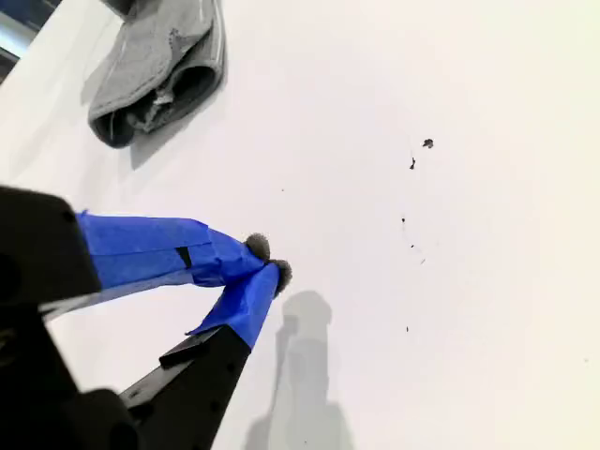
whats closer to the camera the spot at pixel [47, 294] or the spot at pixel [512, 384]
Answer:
The spot at pixel [47, 294].
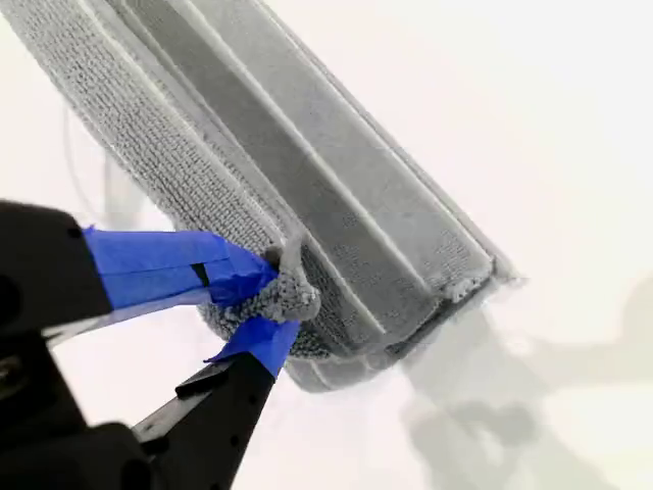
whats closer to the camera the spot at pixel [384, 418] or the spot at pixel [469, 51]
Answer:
The spot at pixel [469, 51].
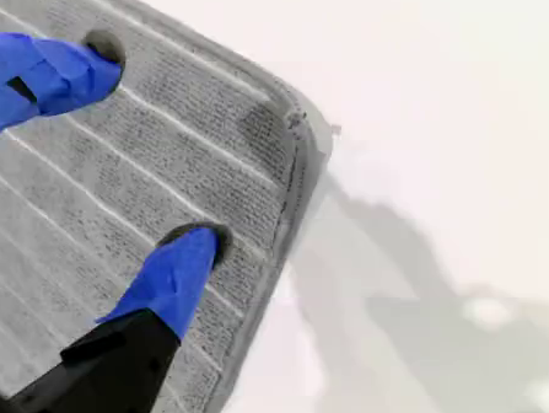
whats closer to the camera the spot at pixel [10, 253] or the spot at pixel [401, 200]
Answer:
The spot at pixel [401, 200].
